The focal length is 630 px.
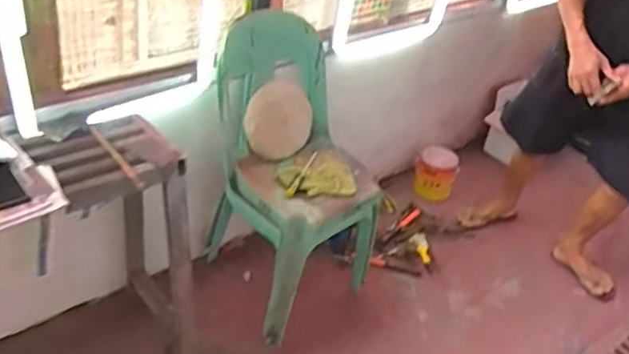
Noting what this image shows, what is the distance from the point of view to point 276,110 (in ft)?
6.078

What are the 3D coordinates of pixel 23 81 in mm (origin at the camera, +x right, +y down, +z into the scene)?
(-705, -232, 1529)

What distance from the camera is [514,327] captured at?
2109 millimetres

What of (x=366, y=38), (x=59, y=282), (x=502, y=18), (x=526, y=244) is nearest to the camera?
(x=59, y=282)

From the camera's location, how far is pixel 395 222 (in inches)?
98.29

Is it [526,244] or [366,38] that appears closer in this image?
[366,38]

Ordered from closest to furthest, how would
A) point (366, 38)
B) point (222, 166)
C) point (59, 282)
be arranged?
point (59, 282), point (222, 166), point (366, 38)

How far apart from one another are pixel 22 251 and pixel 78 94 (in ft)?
1.728

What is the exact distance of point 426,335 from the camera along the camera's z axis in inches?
79.88

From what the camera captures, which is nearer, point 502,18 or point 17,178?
point 17,178

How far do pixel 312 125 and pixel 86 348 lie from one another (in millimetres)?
955

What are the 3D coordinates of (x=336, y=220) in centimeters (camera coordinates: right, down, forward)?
(6.3, 12.4, 179.3)

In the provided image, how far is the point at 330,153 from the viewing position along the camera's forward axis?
6.380 feet

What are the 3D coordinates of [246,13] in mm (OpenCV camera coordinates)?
(-195, -467, 1799)

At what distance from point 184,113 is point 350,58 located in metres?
0.682

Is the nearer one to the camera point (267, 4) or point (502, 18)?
point (267, 4)

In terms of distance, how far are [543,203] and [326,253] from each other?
35.45 inches

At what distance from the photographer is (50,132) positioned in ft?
5.033

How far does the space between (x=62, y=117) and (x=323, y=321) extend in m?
0.996

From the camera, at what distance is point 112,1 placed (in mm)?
1558

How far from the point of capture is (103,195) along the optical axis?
1.375m

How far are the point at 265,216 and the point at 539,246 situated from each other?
1.225 m

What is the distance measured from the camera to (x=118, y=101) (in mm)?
1662
